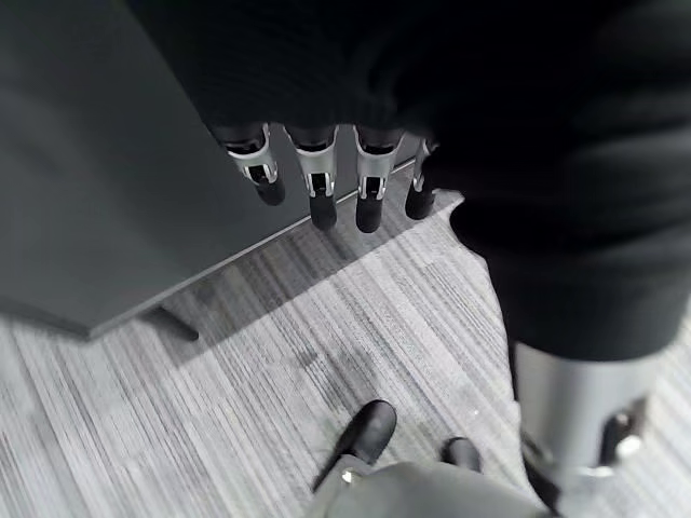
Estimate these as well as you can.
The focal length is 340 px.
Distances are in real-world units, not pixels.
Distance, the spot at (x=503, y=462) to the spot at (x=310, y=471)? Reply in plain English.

That's roughly 322 mm.

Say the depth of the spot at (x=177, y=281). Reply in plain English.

Somewhere near 400 mm.

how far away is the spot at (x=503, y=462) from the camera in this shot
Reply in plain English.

The spot at (x=503, y=462) sits about 564 mm away.

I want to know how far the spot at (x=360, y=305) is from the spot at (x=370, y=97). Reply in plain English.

I'd say 581 mm.

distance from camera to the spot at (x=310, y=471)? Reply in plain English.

Somewhere near 548 mm.

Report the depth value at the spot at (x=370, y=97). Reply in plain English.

The depth is 69 mm.

